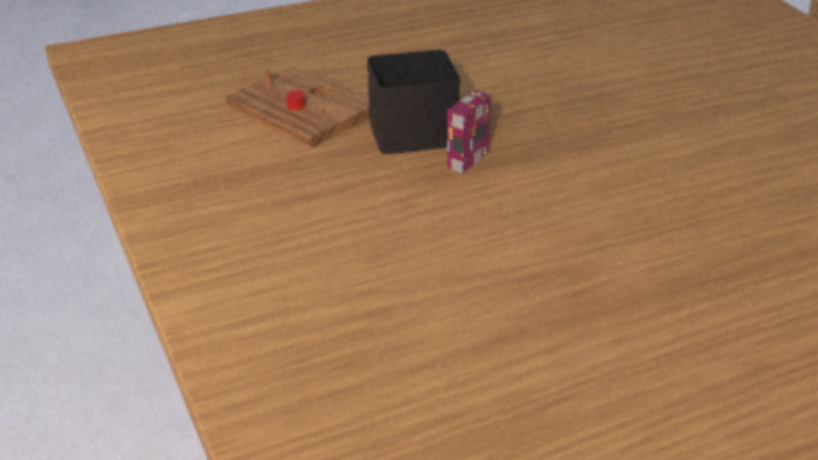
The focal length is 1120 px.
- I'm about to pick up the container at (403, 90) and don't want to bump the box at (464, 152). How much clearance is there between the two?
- 17 millimetres.
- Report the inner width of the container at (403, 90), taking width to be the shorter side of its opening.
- 76 millimetres.
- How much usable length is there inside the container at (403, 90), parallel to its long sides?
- 87 millimetres.
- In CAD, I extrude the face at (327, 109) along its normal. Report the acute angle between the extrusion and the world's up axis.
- 0 deg.
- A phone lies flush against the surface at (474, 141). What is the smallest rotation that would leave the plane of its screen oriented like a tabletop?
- 90 deg.
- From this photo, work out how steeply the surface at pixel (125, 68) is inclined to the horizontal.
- 0 deg.
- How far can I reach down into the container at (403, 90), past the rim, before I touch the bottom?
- 79 millimetres.
